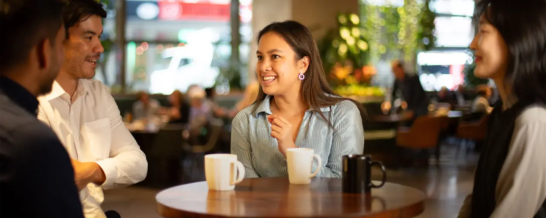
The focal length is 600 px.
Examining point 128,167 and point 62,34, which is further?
point 128,167

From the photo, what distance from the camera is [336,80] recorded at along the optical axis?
983 cm

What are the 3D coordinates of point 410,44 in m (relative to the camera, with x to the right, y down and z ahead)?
(3.04, -1.42, 13.24)

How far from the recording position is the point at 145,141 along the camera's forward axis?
7516 millimetres

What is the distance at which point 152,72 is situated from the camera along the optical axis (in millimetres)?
12562

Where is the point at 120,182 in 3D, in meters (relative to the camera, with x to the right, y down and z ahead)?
(-0.58, 0.28, 2.27)

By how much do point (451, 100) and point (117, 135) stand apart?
11.7 m

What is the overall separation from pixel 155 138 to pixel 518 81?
5992 millimetres

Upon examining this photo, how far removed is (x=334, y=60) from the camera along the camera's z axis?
35.0ft

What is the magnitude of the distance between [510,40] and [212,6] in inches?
448

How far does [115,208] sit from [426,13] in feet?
33.2

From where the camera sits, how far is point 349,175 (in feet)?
6.25

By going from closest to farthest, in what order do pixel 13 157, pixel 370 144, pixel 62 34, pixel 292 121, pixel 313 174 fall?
pixel 13 157, pixel 62 34, pixel 313 174, pixel 292 121, pixel 370 144

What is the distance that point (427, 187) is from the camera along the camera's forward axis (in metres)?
7.29

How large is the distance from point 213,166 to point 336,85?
7.99 metres

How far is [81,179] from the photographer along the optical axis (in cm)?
203

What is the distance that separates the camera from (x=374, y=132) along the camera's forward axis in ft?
31.4

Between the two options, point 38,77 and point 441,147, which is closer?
point 38,77

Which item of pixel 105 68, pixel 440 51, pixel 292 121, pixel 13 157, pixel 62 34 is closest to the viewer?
pixel 13 157

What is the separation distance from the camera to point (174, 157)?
769 cm

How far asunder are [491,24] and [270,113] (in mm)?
1039

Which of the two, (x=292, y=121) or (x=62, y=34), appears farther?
(x=292, y=121)

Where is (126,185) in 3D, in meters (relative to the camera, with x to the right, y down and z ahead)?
(-0.59, 0.31, 2.39)
